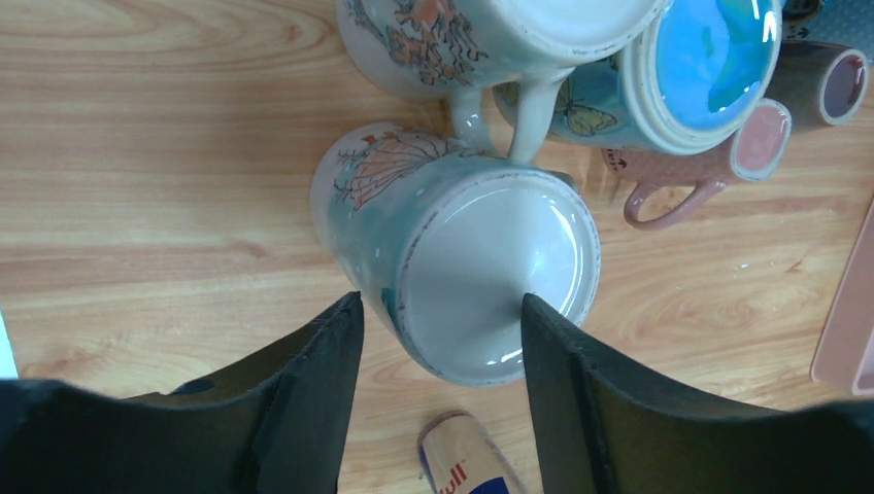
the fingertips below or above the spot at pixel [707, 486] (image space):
above
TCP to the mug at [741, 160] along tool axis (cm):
10.8
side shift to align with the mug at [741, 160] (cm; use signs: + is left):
-16.1
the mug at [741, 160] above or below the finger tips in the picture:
above
